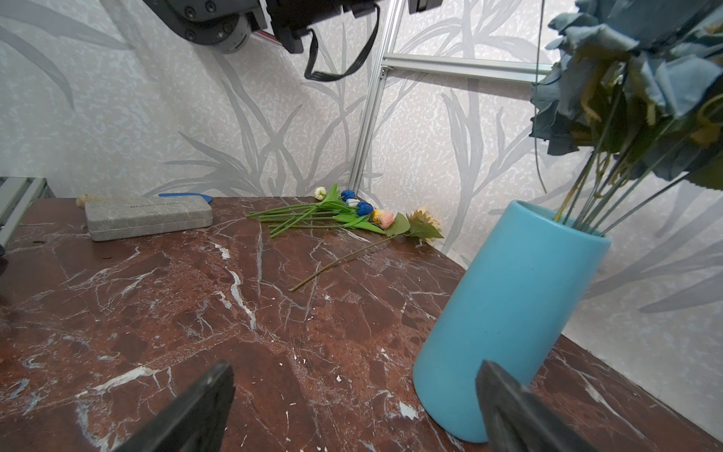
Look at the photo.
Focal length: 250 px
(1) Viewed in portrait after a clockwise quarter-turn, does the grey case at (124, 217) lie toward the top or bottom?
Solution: top
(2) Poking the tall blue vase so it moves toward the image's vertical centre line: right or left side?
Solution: right
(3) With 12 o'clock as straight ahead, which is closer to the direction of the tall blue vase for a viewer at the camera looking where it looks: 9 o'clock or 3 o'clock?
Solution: 3 o'clock
